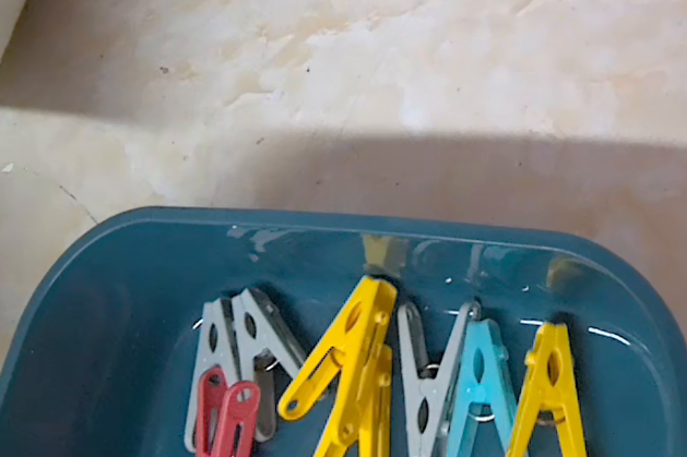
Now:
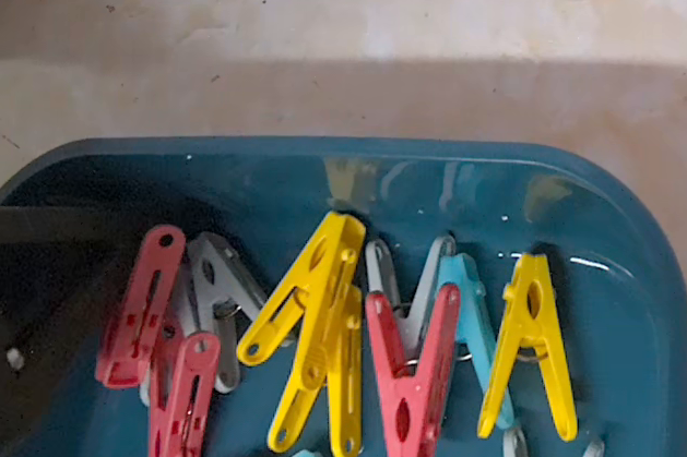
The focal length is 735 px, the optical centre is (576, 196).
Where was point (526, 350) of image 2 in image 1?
[545, 414]
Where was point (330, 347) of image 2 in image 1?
[362, 404]
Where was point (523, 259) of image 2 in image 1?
[544, 327]
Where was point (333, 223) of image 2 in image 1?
[367, 287]
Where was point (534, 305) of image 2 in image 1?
[553, 372]
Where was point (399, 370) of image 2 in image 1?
[425, 427]
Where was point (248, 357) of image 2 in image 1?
[288, 412]
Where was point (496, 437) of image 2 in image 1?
out of view
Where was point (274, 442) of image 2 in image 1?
out of view
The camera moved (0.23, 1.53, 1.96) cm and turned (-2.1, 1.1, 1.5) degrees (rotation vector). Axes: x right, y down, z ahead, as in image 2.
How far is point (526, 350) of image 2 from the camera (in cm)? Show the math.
Same point in image 1: (545, 414)
Lens distortion: small, but non-square pixels can throw off triangulation
Estimated depth ≈ 24.0 cm
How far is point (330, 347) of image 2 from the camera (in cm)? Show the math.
Same point in image 1: (362, 404)
Lens distortion: small, but non-square pixels can throw off triangulation
Estimated depth ≈ 24.8 cm
